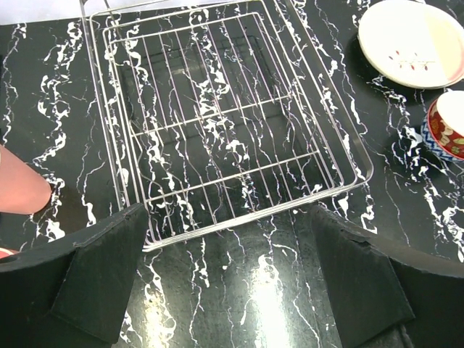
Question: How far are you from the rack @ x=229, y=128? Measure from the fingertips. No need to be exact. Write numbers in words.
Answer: Thirty-five centimetres.

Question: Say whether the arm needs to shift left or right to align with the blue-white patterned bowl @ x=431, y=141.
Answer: Right.

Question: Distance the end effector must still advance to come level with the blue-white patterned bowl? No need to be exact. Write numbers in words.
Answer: Twenty-five centimetres.

